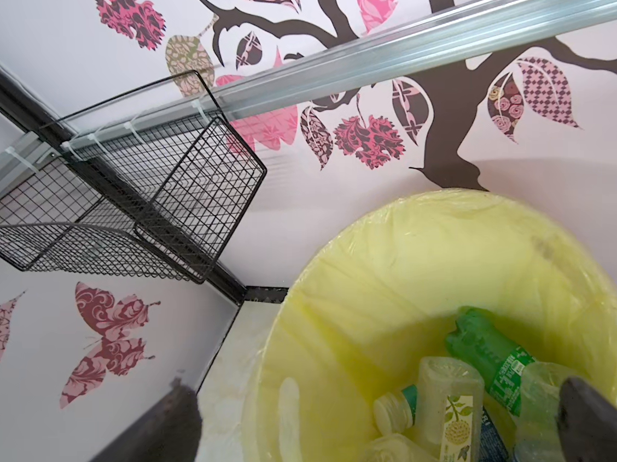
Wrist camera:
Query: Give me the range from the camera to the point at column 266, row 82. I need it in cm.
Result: Its depth is about 36.6 centimeters.
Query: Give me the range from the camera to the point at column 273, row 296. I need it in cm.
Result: Its depth is about 81.9 centimeters.
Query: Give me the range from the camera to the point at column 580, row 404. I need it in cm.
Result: Its depth is about 7.9 centimeters.
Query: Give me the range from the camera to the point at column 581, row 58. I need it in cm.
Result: Its depth is about 25.6 centimeters.
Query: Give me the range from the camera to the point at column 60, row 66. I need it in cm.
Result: Its depth is about 52.4 centimeters.
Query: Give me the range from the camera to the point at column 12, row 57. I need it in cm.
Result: Its depth is about 54.4 centimeters.
